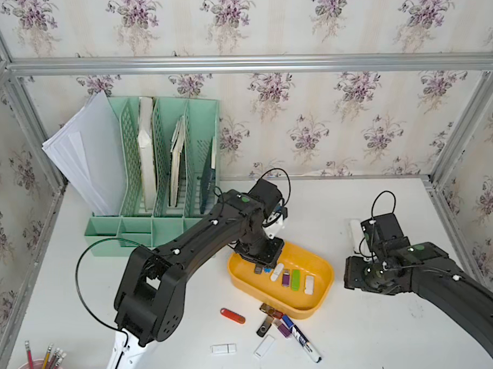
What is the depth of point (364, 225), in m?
0.740
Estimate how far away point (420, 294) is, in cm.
60.8
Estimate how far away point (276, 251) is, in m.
0.854
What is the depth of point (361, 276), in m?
0.807
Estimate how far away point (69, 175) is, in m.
0.951
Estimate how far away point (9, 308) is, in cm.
99.9
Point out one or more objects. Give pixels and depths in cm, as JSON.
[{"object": "brown usb drive", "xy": [268, 309], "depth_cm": 94.5}, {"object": "white paper stack", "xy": [87, 148], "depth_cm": 96.5}, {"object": "beige notebook in organizer", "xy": [177, 139], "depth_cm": 102.7}, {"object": "white book in organizer", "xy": [149, 182], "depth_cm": 104.4}]
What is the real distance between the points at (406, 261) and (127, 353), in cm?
45.6
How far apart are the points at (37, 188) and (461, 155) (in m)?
1.247
